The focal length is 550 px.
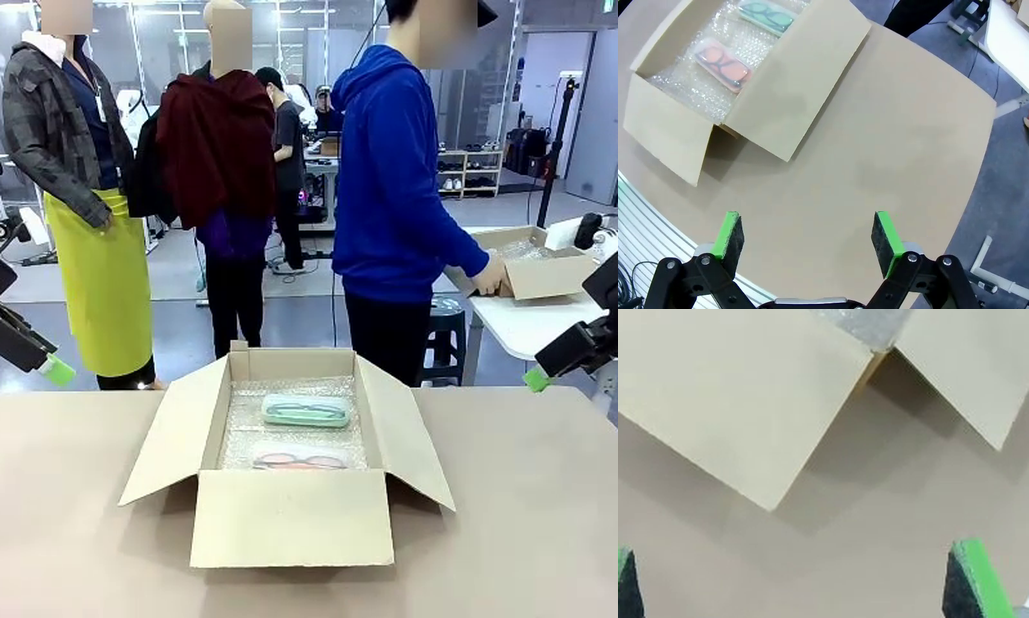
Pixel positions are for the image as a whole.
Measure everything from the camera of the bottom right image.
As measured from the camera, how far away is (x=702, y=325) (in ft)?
1.115

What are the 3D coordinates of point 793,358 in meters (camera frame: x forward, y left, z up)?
(0.339, 0.018, 0.065)

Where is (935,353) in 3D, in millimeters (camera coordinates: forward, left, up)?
(343, -72, 69)

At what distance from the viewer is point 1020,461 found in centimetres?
44.7

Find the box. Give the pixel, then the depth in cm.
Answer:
[662,344], 34.7 cm

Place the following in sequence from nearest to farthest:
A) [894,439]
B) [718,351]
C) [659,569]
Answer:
[718,351] → [659,569] → [894,439]

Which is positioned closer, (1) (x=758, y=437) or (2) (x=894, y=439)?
(1) (x=758, y=437)

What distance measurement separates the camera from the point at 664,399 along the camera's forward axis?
35.6 centimetres

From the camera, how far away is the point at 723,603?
401 mm

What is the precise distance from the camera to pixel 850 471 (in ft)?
1.401

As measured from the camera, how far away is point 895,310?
0.429 meters

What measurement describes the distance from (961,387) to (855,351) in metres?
0.078

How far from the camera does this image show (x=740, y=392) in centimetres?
34.8

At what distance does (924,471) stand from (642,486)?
0.219 m

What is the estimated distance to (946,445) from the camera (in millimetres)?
440

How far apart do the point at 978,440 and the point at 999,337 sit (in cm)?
10.0

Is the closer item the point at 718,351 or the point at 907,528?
the point at 718,351

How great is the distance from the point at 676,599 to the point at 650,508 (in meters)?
0.071
